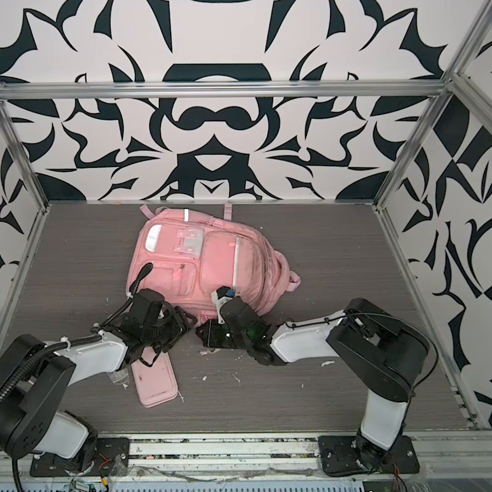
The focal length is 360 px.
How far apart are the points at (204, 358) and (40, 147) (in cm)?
80.5
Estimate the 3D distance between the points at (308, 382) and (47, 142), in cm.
99.5
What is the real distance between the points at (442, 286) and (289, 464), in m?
0.630
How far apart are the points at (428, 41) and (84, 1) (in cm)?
83.0
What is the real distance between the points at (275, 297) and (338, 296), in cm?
19.9
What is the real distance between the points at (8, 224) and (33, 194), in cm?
16.7
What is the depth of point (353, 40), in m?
0.884
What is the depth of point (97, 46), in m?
0.880
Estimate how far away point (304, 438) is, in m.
0.791
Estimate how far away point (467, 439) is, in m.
0.795
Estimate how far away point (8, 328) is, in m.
0.975
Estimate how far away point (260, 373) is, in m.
0.872
